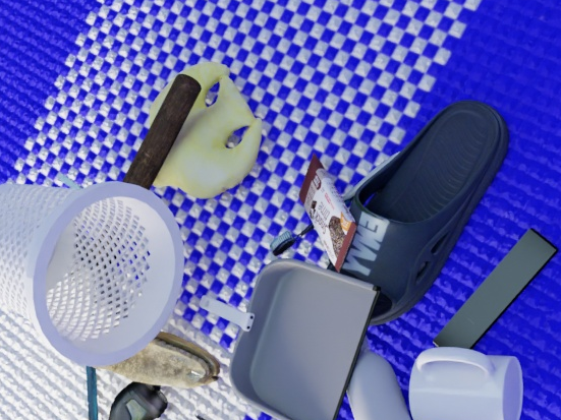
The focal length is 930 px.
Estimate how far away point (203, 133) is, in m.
1.06
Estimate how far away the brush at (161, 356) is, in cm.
107.1
